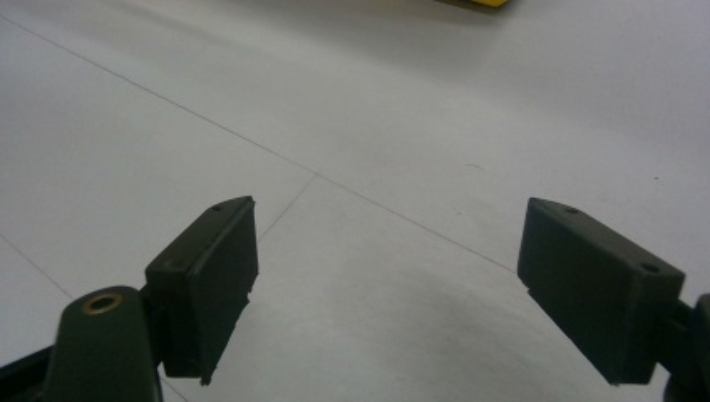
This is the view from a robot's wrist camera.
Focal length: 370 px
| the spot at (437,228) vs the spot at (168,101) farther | The spot at (168,101) |
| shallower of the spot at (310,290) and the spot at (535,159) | The spot at (310,290) |
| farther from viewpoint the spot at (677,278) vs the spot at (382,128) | The spot at (382,128) |
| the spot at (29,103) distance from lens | 19.4 centimetres |
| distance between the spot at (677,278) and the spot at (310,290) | 10.2 centimetres |
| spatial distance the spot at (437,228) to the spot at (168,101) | 15.4 centimetres |
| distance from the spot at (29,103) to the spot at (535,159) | 26.0 centimetres |
